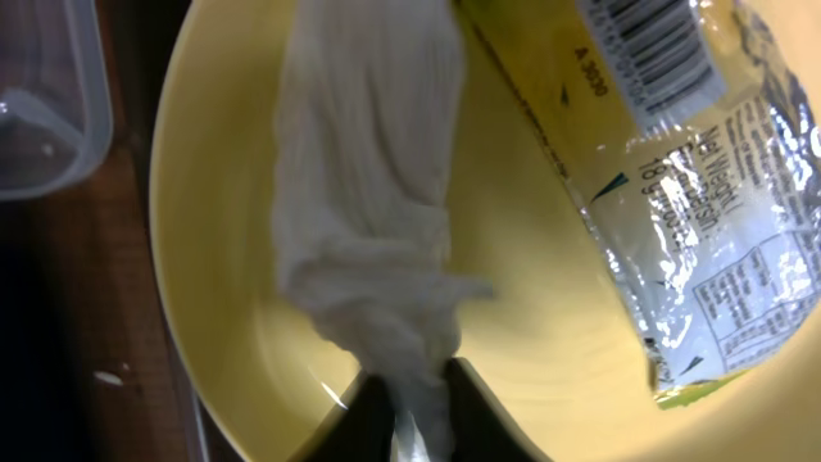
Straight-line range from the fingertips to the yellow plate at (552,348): 1.7 inches.
